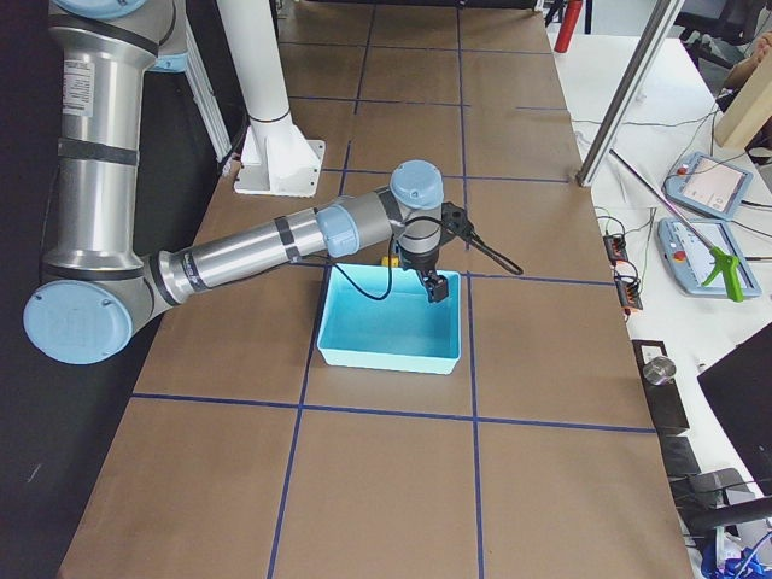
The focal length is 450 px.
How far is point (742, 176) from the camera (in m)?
1.605
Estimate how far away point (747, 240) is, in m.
1.447
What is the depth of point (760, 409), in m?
0.854
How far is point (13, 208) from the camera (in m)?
0.755
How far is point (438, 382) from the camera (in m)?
1.057
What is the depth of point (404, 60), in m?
1.874
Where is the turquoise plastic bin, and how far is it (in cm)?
(403, 331), 112.9 cm
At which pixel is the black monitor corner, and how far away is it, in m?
(737, 389), 0.907 m
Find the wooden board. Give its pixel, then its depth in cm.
(741, 122), 164.6 cm
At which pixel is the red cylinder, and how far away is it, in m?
(569, 17), 1.998 m
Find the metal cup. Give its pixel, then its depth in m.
(659, 370), 1.083 m
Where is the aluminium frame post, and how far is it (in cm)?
(659, 24), 103.0 cm
